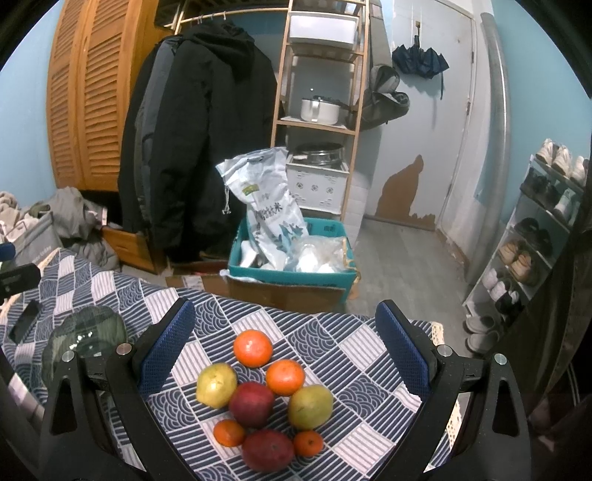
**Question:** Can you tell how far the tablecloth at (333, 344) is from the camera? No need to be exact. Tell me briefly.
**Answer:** The tablecloth at (333, 344) is at a depth of 39 centimeters.

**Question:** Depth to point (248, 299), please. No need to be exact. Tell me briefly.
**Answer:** From where the picture was taken, point (248, 299) is about 65 centimeters away.

